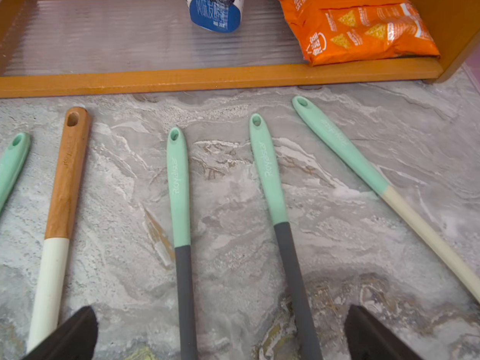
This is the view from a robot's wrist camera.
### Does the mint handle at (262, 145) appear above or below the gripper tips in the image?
above

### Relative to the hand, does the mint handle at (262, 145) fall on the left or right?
right

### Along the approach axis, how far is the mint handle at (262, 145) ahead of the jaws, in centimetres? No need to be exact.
15 cm

